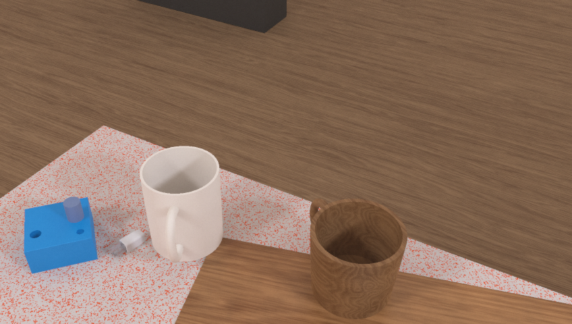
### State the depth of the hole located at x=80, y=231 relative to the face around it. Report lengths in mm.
4

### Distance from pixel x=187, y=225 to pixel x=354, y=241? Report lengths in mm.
187

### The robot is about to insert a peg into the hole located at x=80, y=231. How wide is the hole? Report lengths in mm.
9

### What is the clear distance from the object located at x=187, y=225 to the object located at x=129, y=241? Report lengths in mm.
7

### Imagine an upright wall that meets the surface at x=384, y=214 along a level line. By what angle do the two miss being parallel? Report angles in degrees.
3

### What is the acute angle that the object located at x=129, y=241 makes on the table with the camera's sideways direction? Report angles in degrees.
47

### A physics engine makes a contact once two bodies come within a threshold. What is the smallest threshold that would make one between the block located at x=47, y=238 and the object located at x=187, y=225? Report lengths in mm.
62

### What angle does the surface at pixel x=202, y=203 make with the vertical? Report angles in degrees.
0

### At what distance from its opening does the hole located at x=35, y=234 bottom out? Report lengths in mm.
10

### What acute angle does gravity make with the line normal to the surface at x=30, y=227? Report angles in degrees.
1

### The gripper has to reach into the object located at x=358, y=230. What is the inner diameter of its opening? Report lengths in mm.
88

